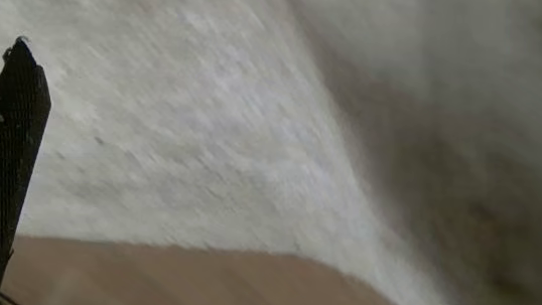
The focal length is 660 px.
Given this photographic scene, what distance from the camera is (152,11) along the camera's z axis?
266 millimetres

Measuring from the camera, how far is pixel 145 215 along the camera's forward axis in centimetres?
45.0

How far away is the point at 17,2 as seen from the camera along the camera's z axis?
0.298 m

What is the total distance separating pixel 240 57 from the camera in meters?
0.267

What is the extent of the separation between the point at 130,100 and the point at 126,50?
40mm

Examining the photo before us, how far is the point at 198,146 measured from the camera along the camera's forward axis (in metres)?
0.343

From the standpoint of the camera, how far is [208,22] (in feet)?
0.844

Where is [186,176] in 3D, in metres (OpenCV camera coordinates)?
(-0.048, 0.014, 0.376)

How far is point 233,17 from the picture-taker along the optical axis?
249 mm

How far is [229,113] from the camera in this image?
306 millimetres

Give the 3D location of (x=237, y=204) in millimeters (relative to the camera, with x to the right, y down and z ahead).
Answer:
(-20, 30, 384)

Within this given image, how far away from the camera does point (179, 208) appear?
41.9cm

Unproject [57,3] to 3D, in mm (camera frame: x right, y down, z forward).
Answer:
(-94, -66, 284)

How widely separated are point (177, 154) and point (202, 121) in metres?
0.046
